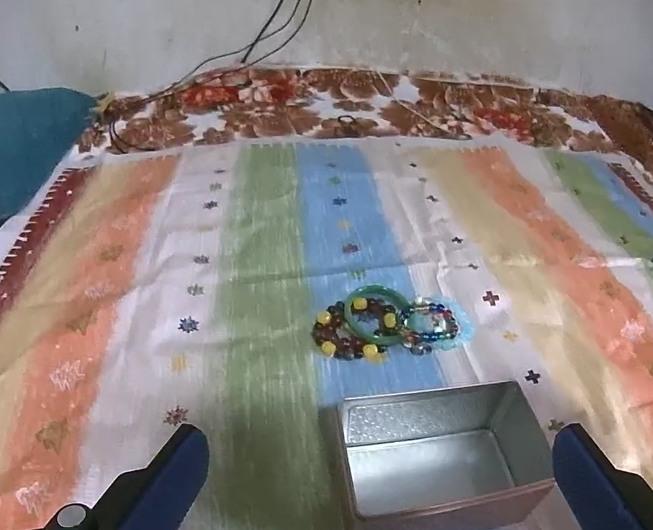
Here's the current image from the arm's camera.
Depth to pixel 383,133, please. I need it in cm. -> about 84.6 centimetres
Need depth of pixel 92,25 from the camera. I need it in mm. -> about 847 millimetres
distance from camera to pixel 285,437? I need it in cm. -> about 32.0 centimetres
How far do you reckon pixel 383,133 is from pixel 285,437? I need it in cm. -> about 68.2 centimetres
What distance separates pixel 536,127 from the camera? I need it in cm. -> about 89.3 centimetres
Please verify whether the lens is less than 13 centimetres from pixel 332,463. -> no
